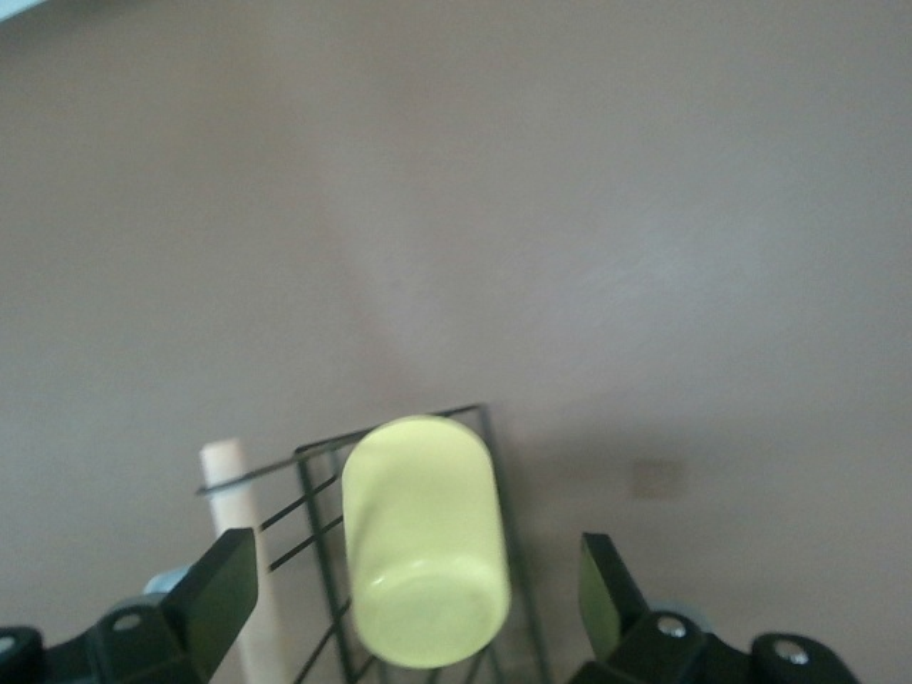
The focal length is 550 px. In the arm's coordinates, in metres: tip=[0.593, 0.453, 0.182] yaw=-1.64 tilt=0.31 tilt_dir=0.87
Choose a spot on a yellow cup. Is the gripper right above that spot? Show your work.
Yellow cup: pixel (425, 539)
Going straight down, the gripper lands at: (436, 532)
Gap right in the image ~ -0.004 m
Gap up in the image ~ -0.002 m
Image right, in the arm's axes = (cos(yaw), sin(yaw)) = (cos(-1.64), sin(-1.64)) = (-0.069, -0.998)
Image up, in the arm's axes = (-sin(yaw), cos(yaw)) = (0.998, -0.069)
Move = gap right * image right + gap up * image up = -0.004 * (-0.069, -0.998) + (-0.002) * (0.998, -0.069) = (-0.002, 0.004) m
Goal = tip + move = (0.593, 0.453) + (-0.002, 0.004) = (0.591, 0.457) m
Distance to move = sqrt((-0.002)**2 + 0.004**2) = 0.004 m
Lined up (within 0.02 m)? 0.004 < 0.02, so yes
